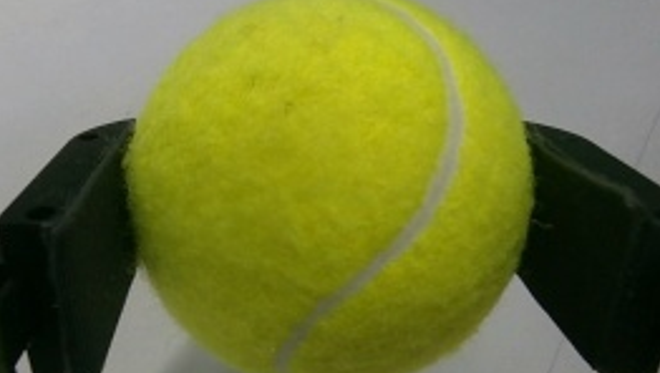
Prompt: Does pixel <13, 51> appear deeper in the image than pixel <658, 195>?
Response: Yes.

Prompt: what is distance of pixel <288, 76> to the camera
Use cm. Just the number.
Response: 7.9

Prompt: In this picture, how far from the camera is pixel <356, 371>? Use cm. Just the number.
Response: 8.3

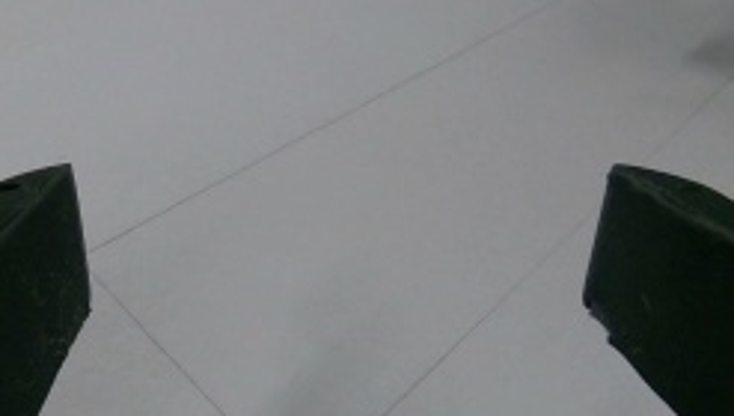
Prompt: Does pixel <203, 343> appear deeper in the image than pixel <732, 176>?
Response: No.

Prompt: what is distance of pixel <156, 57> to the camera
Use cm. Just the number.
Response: 25.2

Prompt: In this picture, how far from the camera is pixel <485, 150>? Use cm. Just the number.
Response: 25.7

